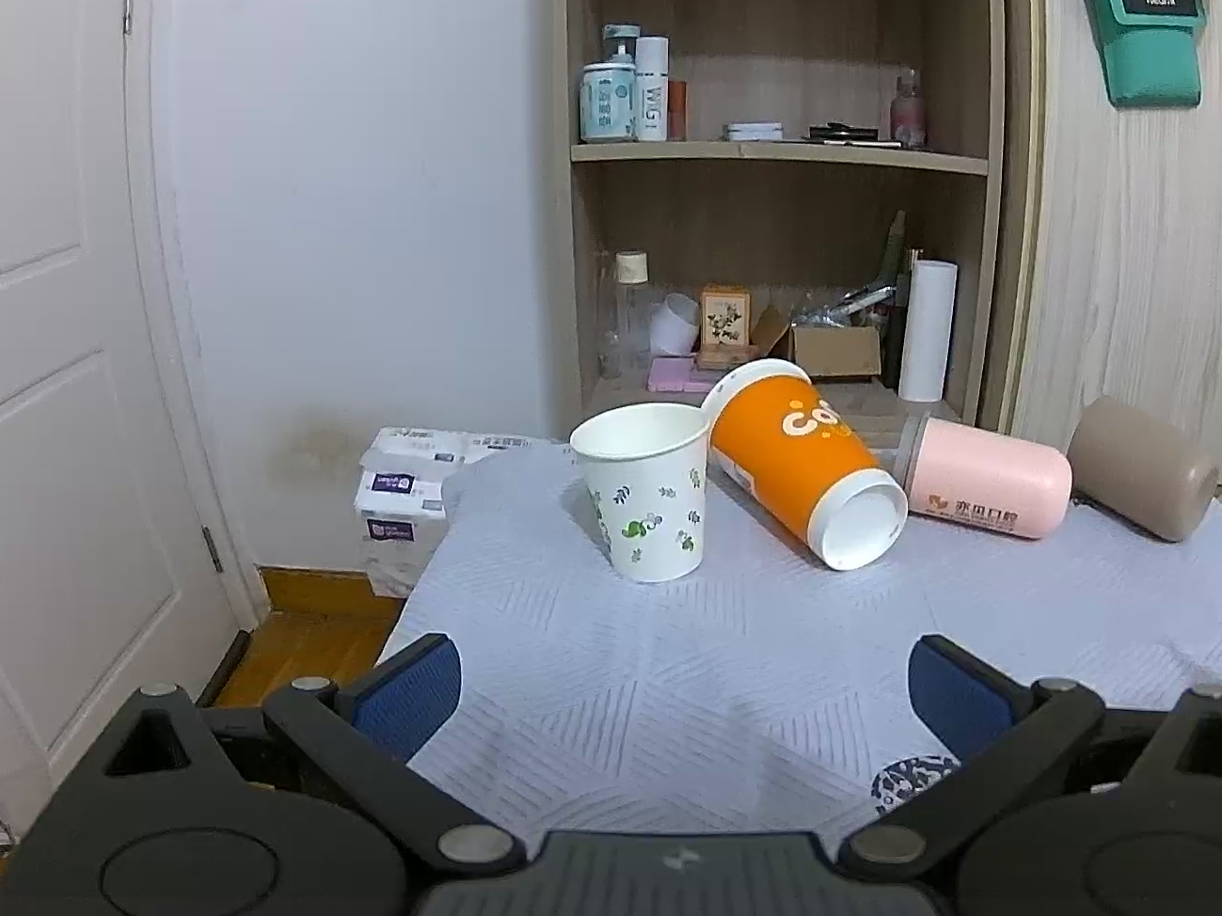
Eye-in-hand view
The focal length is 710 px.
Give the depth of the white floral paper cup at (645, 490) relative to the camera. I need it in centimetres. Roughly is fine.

That's 35 cm.

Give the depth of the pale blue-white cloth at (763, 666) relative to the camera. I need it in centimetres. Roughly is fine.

That's 32 cm.

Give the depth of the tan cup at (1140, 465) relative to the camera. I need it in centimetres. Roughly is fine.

That's 41 cm.

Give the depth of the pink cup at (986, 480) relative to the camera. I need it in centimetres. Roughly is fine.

That's 40 cm.

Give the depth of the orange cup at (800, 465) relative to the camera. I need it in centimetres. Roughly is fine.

That's 39 cm.

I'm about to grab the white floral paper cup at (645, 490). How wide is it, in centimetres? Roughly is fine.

About 6 cm, judging by the image.

